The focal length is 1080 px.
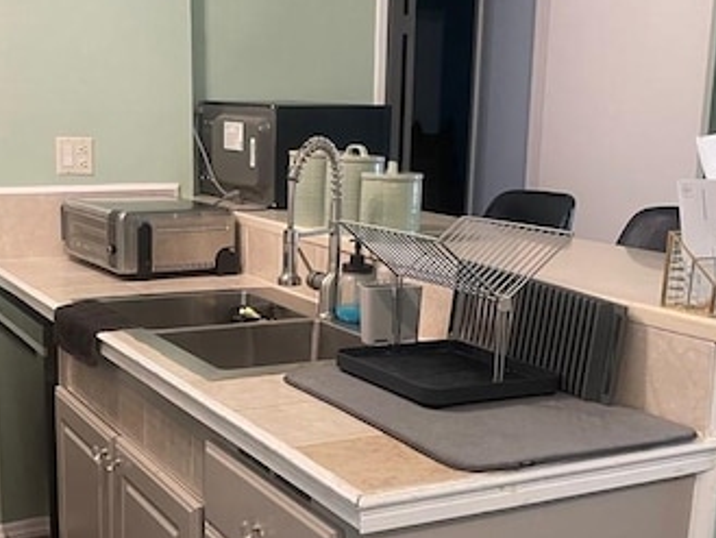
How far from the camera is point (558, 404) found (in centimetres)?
172

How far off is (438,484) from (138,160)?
215cm

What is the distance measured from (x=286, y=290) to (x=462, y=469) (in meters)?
1.27

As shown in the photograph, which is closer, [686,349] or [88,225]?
[686,349]

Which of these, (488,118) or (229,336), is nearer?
(229,336)

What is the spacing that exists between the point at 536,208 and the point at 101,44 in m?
1.41

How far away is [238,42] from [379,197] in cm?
152

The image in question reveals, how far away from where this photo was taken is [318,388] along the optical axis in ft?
5.83

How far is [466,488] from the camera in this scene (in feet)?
4.65

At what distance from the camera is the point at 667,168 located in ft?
12.7

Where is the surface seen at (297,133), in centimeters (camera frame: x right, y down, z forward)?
(-18, -38, 313)

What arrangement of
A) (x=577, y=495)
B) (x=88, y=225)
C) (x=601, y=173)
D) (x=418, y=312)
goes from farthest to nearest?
(x=601, y=173) → (x=88, y=225) → (x=418, y=312) → (x=577, y=495)

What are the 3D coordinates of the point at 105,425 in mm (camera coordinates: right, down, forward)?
(-535, 331, 2247)

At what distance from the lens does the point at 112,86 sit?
3233 mm

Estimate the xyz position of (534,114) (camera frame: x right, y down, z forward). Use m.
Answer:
(0.69, -0.61, 4.45)

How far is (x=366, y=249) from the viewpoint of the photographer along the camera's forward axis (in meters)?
2.19

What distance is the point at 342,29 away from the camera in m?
3.83

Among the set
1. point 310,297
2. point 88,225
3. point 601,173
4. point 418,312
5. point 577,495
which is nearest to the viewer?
point 577,495

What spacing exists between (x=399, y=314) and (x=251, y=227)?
1000 mm

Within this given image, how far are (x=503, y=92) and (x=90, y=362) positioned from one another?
2.89 metres

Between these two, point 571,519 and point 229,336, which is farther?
point 229,336

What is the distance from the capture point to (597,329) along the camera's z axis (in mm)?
1727

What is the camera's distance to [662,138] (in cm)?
387
